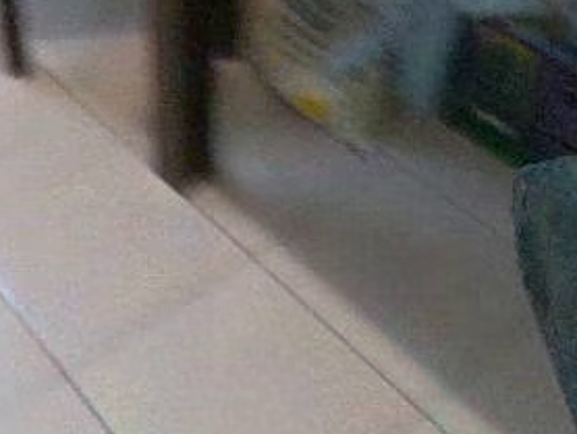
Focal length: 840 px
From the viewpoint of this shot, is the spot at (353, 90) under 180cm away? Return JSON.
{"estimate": true}
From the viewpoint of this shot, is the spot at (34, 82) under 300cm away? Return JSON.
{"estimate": true}
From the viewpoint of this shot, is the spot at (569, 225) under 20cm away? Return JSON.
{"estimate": true}
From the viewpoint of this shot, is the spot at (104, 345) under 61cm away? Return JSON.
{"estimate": false}
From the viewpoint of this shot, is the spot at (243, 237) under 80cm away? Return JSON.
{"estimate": false}
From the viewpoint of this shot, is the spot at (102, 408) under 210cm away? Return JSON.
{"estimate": true}
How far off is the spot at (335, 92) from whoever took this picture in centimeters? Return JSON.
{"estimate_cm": 118.0}
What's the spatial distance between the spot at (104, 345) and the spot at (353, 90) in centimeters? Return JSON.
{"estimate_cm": 48.7}
